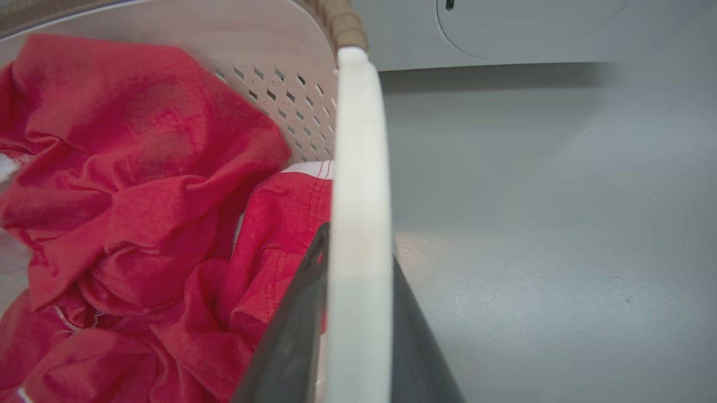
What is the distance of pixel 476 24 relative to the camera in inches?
7.56

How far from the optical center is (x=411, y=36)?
0.672 ft

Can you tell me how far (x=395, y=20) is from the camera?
0.640 feet

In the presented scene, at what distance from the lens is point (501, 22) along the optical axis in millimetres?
188
